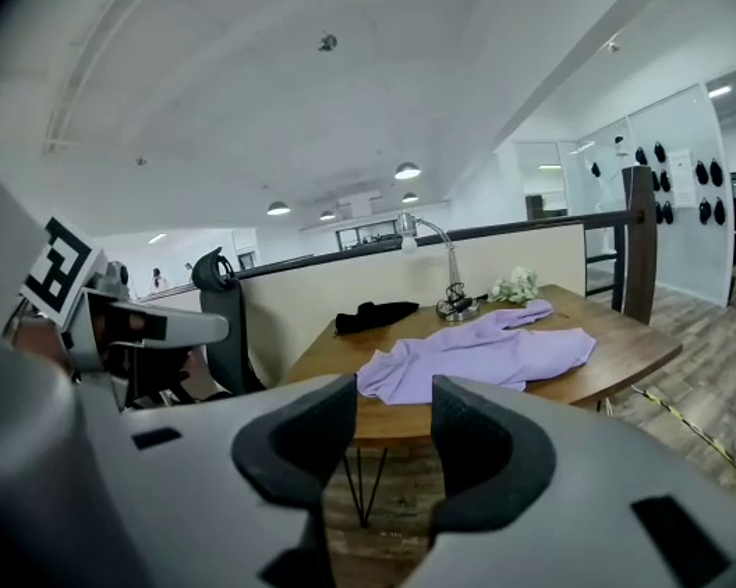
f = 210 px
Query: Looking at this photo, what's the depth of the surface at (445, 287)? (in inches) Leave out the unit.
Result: 32.2
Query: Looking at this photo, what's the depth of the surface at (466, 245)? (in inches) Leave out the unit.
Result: 29.8
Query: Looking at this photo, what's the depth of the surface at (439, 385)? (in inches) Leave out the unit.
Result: 3.7
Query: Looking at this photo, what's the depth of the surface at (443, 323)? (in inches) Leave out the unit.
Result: 26.4
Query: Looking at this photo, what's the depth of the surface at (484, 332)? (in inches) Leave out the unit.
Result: 19.3
